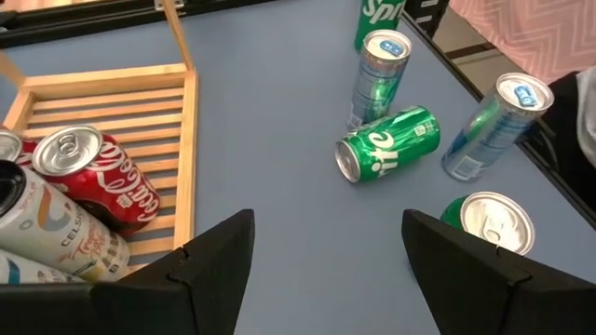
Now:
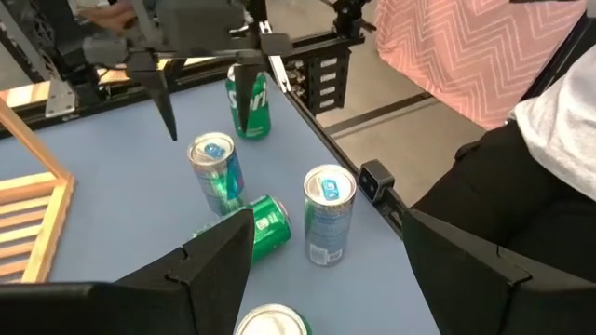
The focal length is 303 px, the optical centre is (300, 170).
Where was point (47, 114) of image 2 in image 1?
[156, 8]
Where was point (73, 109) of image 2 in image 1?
[182, 5]
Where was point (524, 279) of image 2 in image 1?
on the gripper
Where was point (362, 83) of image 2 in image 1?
hidden
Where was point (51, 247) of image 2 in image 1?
[195, 133]
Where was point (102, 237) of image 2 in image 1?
[239, 132]
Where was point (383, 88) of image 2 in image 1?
[441, 34]
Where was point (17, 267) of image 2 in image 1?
[166, 149]
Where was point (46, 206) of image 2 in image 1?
[181, 96]
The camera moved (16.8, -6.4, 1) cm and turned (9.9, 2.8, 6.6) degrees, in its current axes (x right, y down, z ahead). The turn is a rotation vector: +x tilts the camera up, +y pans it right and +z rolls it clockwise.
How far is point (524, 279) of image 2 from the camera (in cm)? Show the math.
Match in image 1: it moves with the camera, so can't triangulate
Estimated depth ≈ 5.8 cm
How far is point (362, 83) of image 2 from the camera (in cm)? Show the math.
Match in image 1: hidden, so can't triangulate
Estimated depth ≈ 238.9 cm
